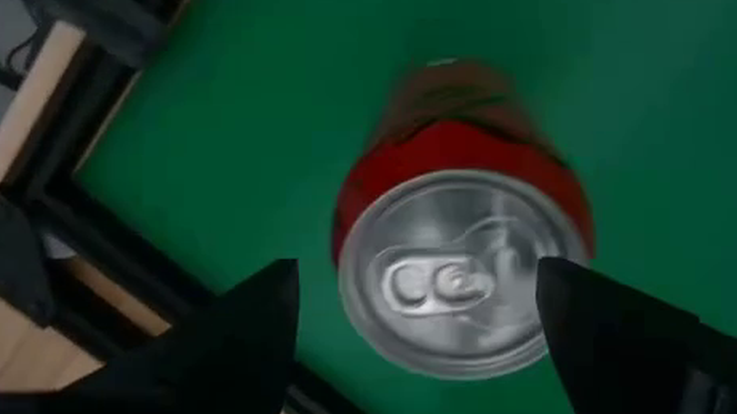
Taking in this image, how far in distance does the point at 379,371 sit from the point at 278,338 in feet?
0.712

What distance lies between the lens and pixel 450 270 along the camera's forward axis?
4.81 inches

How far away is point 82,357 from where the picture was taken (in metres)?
0.319

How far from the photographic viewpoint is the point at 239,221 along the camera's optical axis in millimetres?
268

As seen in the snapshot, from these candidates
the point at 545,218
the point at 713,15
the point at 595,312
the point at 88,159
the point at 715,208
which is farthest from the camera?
the point at 88,159

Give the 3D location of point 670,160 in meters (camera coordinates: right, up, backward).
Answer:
(0.131, 0.020, -0.224)

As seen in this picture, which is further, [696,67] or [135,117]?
[135,117]

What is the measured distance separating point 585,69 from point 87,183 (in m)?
0.250

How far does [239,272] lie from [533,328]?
0.626 feet

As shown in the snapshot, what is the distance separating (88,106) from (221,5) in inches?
3.03

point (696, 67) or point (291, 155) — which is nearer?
point (696, 67)

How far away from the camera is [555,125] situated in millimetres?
225

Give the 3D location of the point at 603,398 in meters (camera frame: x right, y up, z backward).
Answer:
(0.037, -0.030, -0.082)

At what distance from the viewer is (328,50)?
226mm

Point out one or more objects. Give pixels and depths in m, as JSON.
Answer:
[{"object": "red soda can", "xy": [459, 221], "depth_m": 0.118}]

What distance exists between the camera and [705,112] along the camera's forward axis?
213 millimetres

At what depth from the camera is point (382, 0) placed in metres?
0.214

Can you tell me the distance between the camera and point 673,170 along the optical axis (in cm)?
22.5
